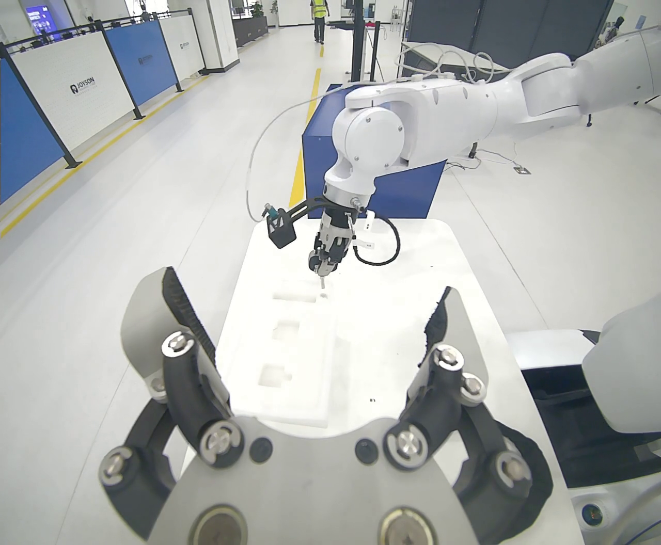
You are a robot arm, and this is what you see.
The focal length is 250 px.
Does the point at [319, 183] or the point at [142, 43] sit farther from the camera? The point at [142, 43].
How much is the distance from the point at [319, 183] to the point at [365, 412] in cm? 64.3 centimeters.
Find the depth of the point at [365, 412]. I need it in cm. 41.8 centimeters.
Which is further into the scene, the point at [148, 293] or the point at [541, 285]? The point at [541, 285].
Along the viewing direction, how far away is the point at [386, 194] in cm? 76.4 centimeters.
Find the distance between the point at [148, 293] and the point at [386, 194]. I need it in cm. 77.5 centimeters.
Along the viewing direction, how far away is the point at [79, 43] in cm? 238.2 centimeters.
